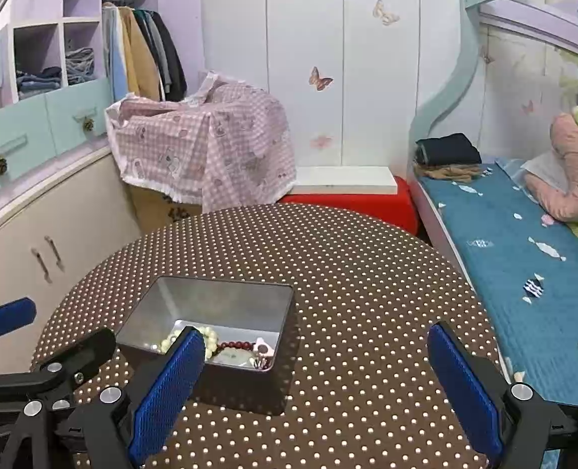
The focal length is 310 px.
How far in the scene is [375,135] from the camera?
5.362 ft

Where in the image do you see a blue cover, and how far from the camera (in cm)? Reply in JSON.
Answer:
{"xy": [570, 277], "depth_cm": 69.5}

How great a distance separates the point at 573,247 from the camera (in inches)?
32.48

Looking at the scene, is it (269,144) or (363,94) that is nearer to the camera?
(269,144)

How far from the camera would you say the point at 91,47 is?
3.194 ft

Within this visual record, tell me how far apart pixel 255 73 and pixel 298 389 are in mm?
1655

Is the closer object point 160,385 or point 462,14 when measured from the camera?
point 160,385

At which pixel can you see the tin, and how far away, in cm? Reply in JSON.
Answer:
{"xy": [218, 302], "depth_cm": 30.2}

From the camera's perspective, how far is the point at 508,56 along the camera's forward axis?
1202mm

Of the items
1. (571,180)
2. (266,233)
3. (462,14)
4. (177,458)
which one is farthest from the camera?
(462,14)

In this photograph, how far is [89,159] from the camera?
956 mm

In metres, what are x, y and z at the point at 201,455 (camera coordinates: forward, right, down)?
(0.198, -0.074, 0.176)

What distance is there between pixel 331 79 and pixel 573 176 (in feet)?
4.257

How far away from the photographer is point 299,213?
0.542m

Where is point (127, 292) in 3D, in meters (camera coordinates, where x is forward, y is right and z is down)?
(0.388, -0.227, 0.079)

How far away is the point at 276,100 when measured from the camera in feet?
4.841

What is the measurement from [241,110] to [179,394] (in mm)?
1209

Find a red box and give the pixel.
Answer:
(359, 207)

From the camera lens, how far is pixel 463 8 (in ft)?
3.651

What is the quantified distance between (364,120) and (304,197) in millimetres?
564
